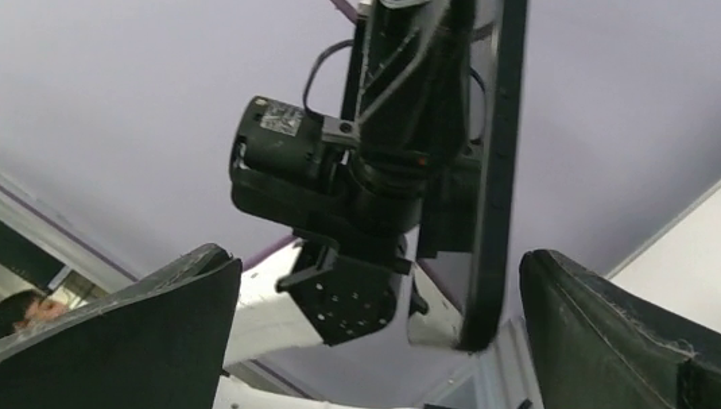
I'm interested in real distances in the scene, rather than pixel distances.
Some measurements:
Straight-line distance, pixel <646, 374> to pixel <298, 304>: 32.0 cm.
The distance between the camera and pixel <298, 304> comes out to 38.6 cm.
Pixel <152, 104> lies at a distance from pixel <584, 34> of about 49.0 cm.
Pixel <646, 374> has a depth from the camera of 7.9 cm.
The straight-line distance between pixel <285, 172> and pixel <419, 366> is 55.4 cm.
